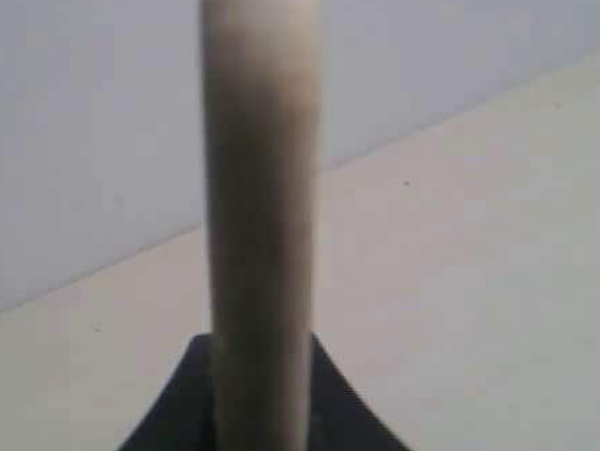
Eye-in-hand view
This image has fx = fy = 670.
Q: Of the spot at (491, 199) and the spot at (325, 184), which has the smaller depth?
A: The spot at (491, 199)
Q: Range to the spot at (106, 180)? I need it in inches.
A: 18.6 inches
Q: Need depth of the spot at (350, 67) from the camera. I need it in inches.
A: 18.7 inches
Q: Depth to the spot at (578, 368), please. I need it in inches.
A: 11.7 inches
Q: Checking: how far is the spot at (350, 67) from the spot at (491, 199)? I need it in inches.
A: 5.5 inches
